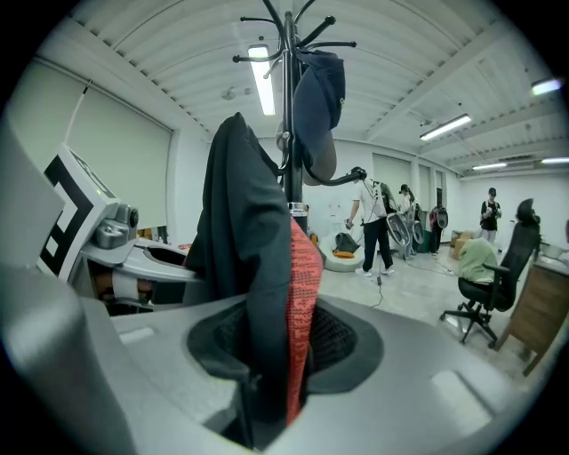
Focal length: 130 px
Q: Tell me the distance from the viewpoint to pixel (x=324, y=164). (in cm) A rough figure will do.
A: I'd say 27 cm.
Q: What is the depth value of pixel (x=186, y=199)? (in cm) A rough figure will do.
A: It's about 224 cm away.
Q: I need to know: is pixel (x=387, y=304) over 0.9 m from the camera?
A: Yes
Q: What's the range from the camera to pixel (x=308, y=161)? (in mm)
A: Approximately 202 mm.
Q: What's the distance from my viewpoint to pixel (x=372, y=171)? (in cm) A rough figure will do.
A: Depth: 280 cm.
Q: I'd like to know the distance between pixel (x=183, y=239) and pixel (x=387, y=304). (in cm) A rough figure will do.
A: 337 cm
